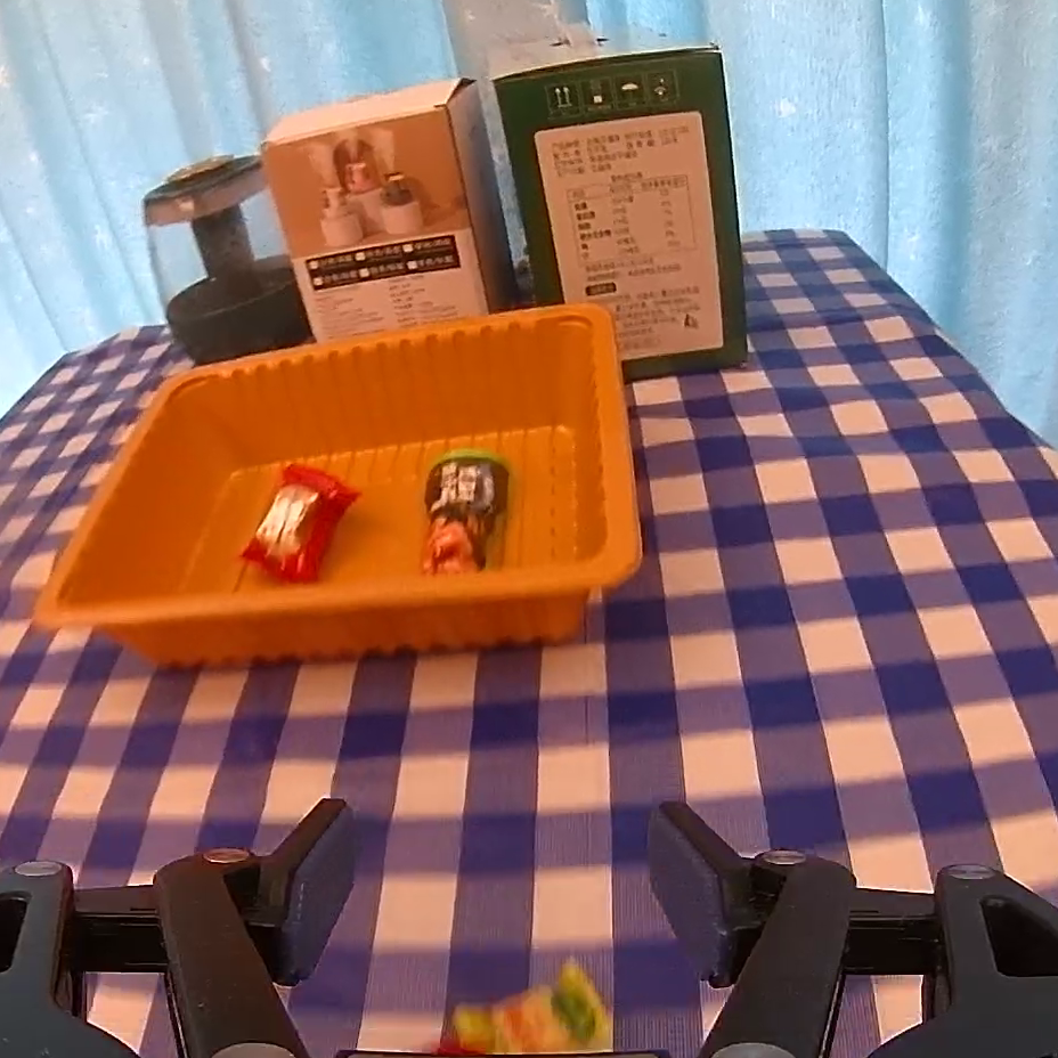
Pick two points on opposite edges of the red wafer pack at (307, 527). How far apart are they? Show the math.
Physical size ~ 3.6 cm
Opposite edges: (268, 508), (330, 539)
Size in the image = sqrt((330 - 268)**2 + (539 - 508)**2) = 69 px
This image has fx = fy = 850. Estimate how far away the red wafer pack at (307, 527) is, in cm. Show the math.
Distance from the camera = focal length * physical size / size in the image = 850 * 3.6 / 69 = 44.3 cm
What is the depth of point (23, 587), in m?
0.482
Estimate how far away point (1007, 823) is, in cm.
26.5
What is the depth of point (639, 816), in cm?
30.4
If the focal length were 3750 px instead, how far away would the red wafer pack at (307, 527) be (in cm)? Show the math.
Distance from the camera = focal length * physical size / size in the image = 3750 * 3.6 / 69 = 195.7 cm
